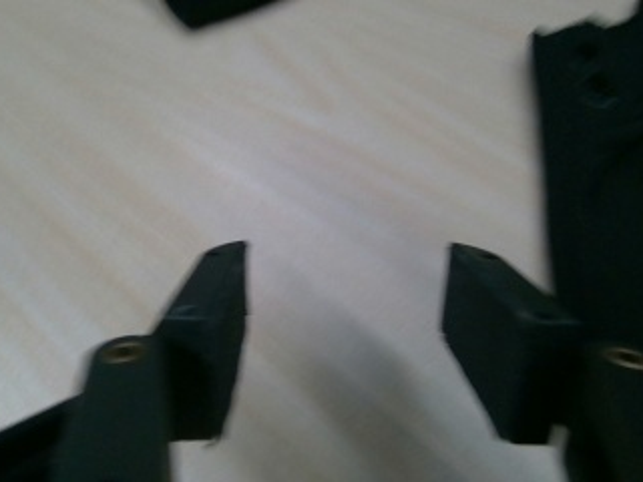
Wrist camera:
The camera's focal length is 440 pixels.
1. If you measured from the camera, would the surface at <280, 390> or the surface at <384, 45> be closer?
the surface at <280, 390>
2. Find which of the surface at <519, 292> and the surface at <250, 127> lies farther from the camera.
the surface at <250, 127>
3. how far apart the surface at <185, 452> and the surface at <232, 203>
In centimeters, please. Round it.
8 centimeters
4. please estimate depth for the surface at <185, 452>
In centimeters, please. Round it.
12 centimeters
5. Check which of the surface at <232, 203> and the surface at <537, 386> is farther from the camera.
the surface at <232, 203>
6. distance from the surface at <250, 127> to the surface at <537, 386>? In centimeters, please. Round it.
14 centimeters
